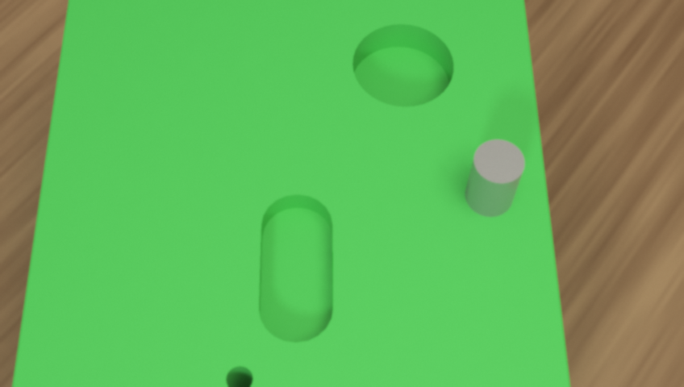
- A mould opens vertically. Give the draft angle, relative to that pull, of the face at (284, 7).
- 90°
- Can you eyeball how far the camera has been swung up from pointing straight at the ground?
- 29°
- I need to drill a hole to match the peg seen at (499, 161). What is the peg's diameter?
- 1.2 centimeters
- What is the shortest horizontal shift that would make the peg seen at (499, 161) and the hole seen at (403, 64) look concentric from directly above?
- 4.6 centimeters
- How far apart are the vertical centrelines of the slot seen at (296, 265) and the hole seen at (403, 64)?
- 6.7 centimeters
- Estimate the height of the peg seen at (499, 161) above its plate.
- 1.7 centimeters
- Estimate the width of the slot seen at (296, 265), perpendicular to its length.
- 1.8 centimeters
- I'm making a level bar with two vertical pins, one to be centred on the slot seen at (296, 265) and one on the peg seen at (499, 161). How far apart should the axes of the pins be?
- 5.3 centimeters
